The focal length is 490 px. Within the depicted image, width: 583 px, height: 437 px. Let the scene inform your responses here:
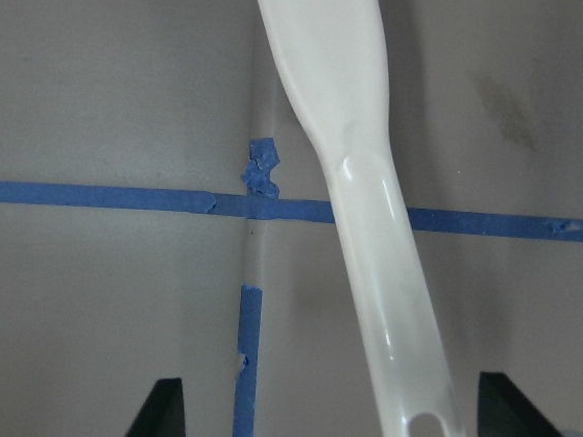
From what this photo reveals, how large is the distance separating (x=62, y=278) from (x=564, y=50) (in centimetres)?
24.6

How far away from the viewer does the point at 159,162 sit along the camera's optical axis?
219mm

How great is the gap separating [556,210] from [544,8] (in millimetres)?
86

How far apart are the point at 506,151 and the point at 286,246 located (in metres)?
0.105

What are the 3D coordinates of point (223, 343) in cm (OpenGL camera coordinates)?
(-3.2, -5.9, -22.9)

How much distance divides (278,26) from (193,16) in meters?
0.067

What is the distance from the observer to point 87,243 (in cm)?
22.6

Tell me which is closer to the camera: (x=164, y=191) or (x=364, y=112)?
(x=364, y=112)

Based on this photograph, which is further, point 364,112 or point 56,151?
point 56,151

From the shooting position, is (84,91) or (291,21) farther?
(84,91)

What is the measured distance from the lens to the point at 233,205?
0.721 ft

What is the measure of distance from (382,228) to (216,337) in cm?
10.4

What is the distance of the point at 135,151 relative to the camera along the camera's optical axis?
0.718ft

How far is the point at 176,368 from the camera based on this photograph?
232mm

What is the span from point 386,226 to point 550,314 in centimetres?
10.7

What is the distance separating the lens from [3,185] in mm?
224

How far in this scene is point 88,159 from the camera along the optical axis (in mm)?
220

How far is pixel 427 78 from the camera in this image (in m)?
0.208

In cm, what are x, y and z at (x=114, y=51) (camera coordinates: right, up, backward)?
(-7.8, 7.3, -21.2)

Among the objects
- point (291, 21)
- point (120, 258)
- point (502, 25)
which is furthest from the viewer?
point (120, 258)

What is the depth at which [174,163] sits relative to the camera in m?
0.219

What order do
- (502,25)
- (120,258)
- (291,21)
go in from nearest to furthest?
1. (291,21)
2. (502,25)
3. (120,258)

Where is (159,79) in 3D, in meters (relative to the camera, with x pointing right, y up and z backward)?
(-0.058, 0.061, -0.213)
